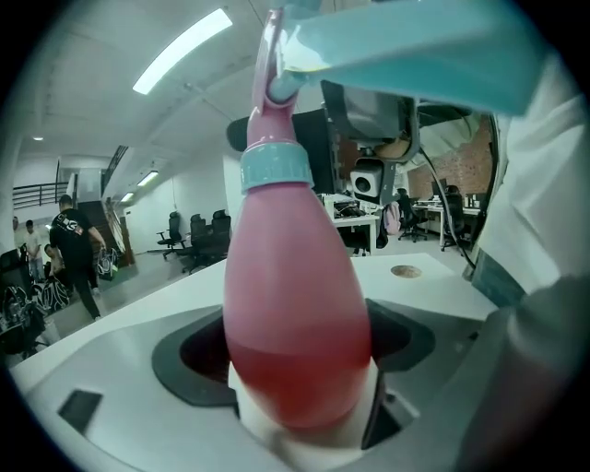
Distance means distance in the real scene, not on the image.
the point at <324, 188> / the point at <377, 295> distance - 222 mm.
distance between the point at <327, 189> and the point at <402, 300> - 229 mm.
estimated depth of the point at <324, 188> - 114 mm.
